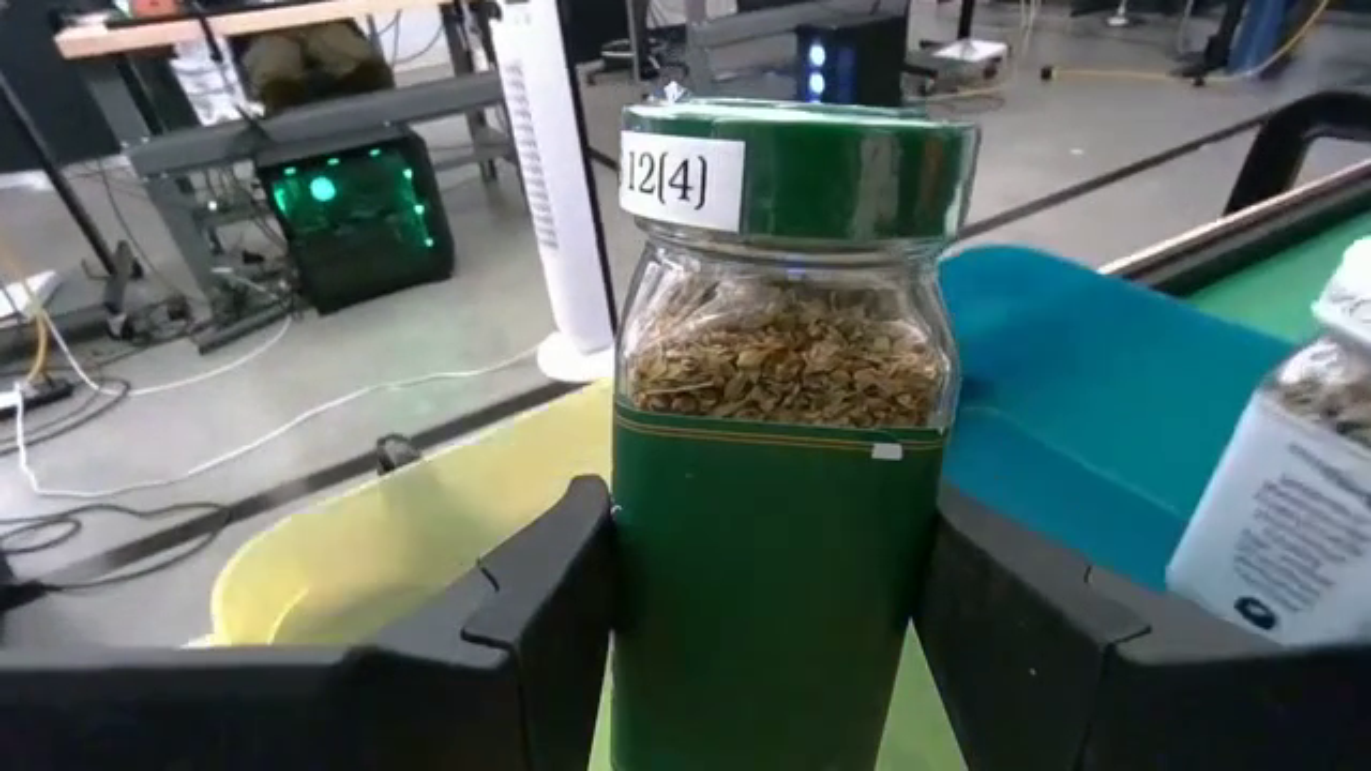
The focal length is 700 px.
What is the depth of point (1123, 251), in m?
2.13
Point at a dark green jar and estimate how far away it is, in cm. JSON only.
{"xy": [797, 200], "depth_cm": 7.3}
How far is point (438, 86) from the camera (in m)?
2.23
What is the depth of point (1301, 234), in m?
0.37
